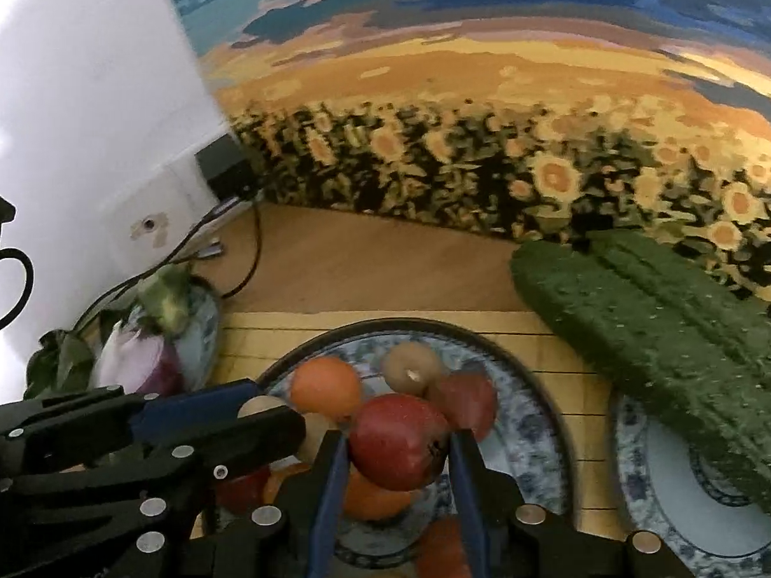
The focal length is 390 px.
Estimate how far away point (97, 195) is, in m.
0.265
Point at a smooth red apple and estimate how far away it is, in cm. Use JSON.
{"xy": [401, 449], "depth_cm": 10.8}
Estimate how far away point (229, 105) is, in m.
0.265
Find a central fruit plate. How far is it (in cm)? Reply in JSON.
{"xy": [534, 423], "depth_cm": 15.8}
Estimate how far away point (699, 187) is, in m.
0.139
